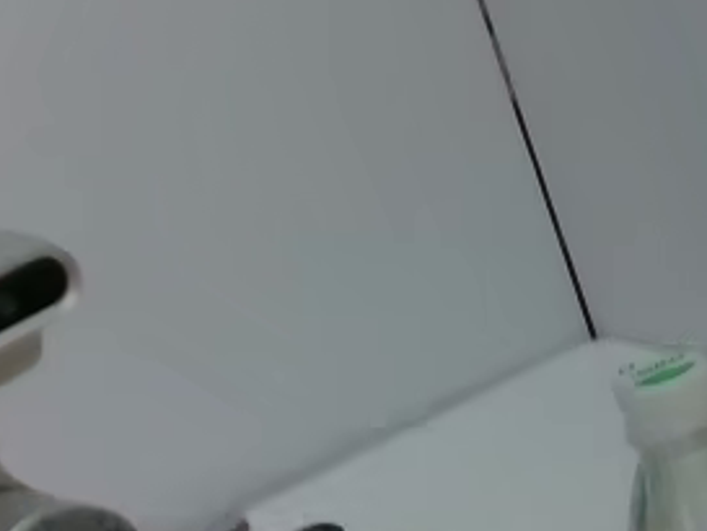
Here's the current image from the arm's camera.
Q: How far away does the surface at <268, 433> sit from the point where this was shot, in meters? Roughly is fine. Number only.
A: 1.02
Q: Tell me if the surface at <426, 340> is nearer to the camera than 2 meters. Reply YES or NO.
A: YES.
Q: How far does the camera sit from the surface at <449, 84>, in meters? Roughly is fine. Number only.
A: 1.04
